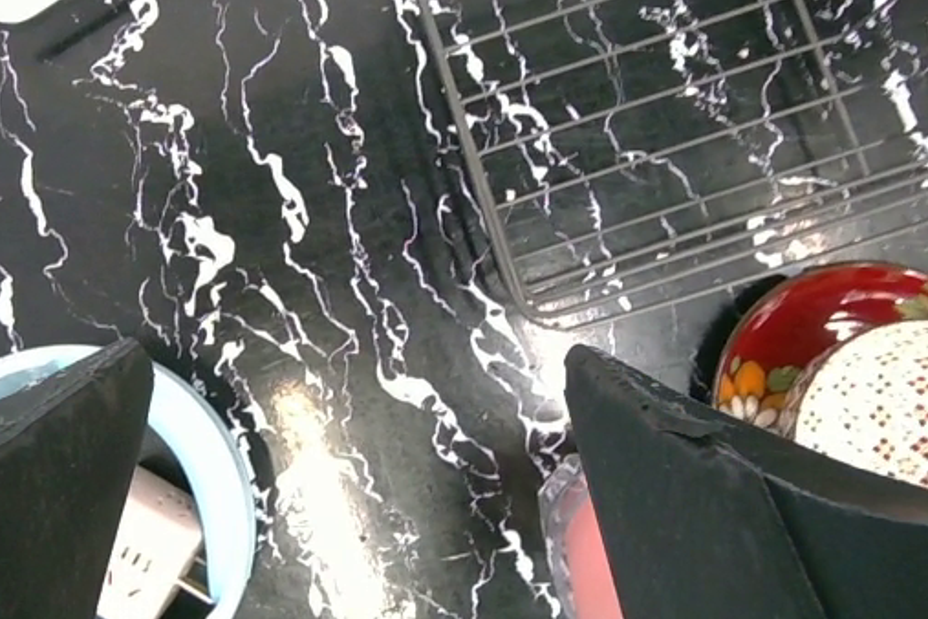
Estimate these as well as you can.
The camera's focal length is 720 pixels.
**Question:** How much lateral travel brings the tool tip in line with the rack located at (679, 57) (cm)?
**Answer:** From here, 17.5 centimetres right.

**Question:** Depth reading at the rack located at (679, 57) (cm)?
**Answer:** Roughly 40.2 centimetres.

